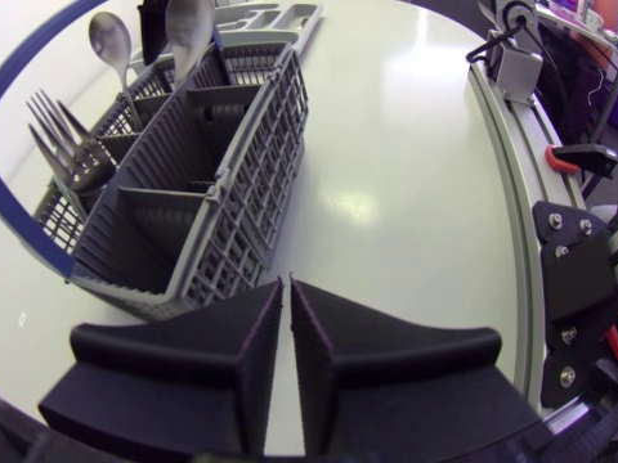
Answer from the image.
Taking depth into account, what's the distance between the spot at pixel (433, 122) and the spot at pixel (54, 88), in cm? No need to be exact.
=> Around 83cm.
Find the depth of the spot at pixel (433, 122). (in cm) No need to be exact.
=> About 31cm.
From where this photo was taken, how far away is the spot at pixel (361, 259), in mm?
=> 231mm from the camera.
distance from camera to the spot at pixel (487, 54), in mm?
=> About 284mm.
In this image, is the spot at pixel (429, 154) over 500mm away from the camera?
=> No
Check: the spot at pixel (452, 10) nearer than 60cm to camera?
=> No
